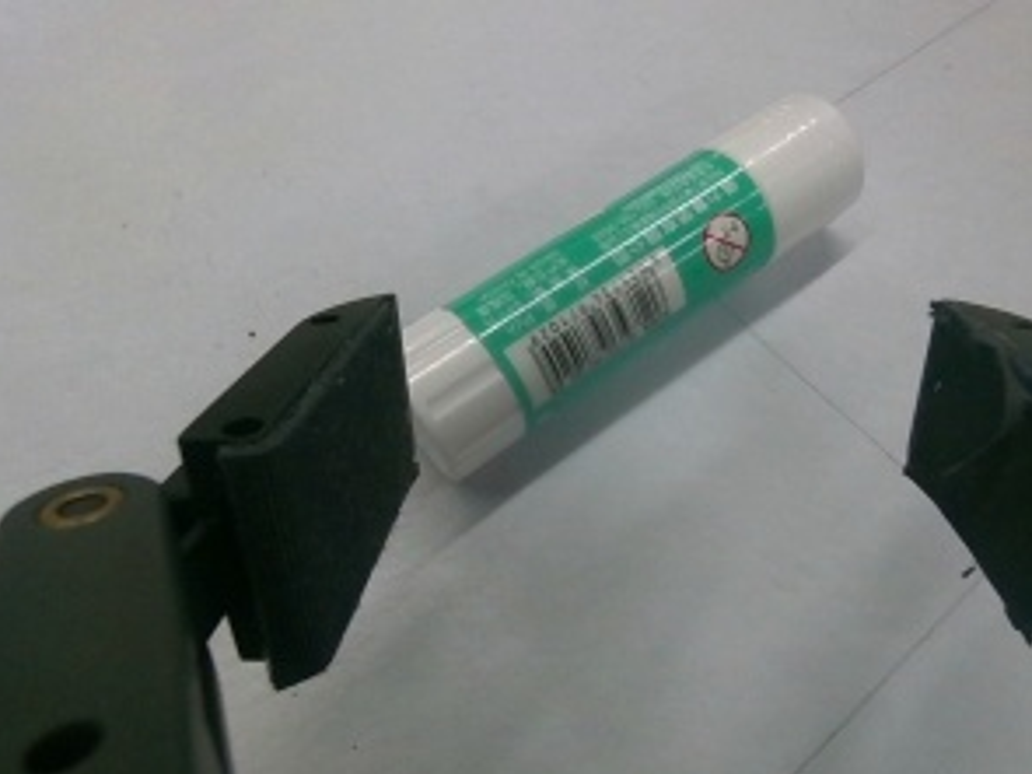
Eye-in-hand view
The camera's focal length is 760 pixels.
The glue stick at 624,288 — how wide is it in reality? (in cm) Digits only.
2.3
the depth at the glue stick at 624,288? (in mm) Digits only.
125
